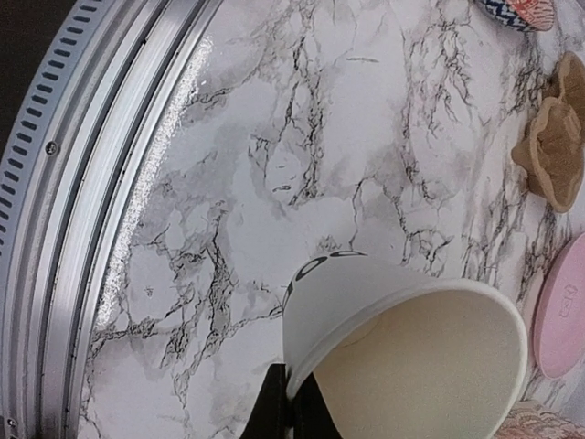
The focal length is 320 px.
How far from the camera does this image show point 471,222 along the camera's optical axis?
0.825 feet

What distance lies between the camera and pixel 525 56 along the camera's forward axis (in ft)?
0.86

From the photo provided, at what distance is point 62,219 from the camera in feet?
0.64

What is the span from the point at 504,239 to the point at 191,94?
1.012ft

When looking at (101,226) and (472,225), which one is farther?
(472,225)

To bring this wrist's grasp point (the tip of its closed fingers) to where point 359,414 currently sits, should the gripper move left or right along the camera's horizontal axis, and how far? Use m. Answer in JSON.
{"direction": "right", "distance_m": 0.032}

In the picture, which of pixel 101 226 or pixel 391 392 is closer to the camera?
pixel 391 392

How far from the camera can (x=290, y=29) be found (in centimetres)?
21.5

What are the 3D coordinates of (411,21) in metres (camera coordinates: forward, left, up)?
(0.234, -0.115, 0.178)

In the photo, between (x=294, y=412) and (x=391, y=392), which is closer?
(x=294, y=412)

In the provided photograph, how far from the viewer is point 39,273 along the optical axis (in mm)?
193

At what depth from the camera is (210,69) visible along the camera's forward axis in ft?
0.68

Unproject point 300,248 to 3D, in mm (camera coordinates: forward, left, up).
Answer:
(225, -11, -22)

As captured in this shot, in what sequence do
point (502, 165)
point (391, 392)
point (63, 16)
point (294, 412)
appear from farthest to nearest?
point (502, 165)
point (63, 16)
point (391, 392)
point (294, 412)

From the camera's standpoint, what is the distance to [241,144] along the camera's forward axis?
8.41 inches

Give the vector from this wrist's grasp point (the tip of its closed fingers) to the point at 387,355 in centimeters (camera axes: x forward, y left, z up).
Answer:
(4.6, -4.9, -1.6)

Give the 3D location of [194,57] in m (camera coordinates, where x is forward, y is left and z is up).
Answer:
(0.204, 0.067, 0.117)

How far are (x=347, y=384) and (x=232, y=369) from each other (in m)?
0.12

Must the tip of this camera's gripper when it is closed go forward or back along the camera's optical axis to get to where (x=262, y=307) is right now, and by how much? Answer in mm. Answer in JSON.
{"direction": "forward", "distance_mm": 128}

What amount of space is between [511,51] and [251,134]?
0.31 m

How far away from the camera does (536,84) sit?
26.6 centimetres

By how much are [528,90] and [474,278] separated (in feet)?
0.74

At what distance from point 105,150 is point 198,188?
7.7 cm

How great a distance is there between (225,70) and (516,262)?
329 mm

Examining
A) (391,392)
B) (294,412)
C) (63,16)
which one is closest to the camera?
(294,412)

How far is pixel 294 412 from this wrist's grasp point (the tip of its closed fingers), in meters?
0.02

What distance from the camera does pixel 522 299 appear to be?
272 millimetres
